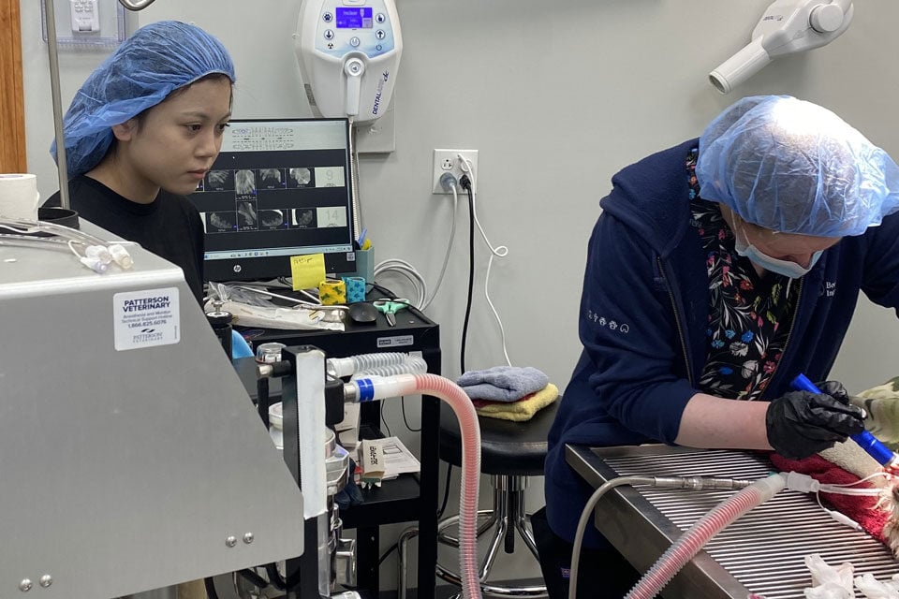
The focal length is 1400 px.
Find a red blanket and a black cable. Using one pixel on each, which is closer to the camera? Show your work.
Red blanket: at (840, 502), depth ~ 203.3 cm
Black cable: at (470, 265), depth ~ 319.7 cm
Comparison: 203.3 < 319.7
Closer to the camera: red blanket
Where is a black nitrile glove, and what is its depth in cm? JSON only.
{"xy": [809, 423], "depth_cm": 197.3}
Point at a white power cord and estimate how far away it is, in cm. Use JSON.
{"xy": [493, 251], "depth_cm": 322.5}
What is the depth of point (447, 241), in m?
3.197
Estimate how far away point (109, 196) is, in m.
2.401
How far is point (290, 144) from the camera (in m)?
2.895
